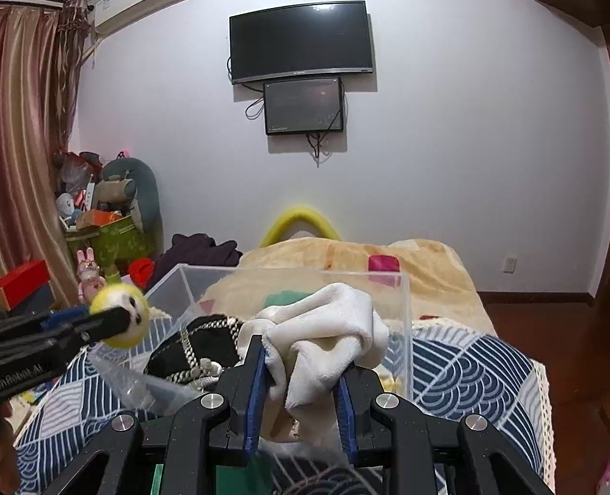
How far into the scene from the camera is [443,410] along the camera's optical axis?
190 millimetres

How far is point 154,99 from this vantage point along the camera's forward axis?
59.07 inches

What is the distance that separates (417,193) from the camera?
58.02 inches

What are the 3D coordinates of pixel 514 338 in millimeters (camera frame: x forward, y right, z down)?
(1276, 1164, 469)

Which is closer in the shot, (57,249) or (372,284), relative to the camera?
(372,284)

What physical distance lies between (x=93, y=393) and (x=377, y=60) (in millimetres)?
1646

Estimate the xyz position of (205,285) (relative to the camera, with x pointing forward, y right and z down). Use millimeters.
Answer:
(328, -114, 43)

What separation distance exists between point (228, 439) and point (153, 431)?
2.3cm

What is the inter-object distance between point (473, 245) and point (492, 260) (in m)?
0.176

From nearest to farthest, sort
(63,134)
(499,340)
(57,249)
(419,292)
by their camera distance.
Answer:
(499,340), (419,292), (57,249), (63,134)

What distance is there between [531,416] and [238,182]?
1635 millimetres

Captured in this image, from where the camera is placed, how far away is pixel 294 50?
126.6cm

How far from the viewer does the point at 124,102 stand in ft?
4.990

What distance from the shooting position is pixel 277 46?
4.157ft

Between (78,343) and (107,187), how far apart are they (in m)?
1.847

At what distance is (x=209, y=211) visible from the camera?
1.701 meters

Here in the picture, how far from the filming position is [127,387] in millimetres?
197

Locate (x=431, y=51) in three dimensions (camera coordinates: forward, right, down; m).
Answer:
(1.194, 0.661, -1.040)

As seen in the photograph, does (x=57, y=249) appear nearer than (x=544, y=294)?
Yes

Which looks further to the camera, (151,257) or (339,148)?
(151,257)

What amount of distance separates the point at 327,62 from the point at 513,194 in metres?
1.219

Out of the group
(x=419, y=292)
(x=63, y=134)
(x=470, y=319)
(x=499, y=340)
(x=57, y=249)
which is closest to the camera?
(x=499, y=340)

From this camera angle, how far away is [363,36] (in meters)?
1.189
